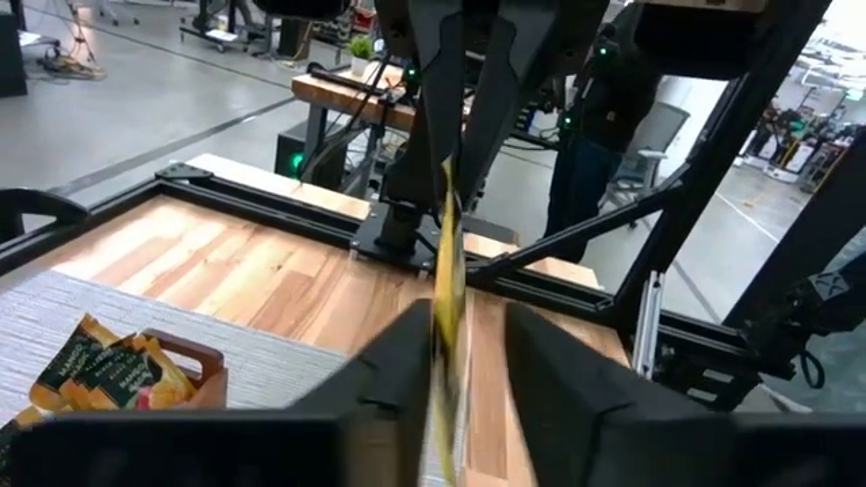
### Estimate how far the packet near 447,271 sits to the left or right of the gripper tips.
0.7 cm left

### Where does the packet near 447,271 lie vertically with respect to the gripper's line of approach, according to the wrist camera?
1.3 cm up

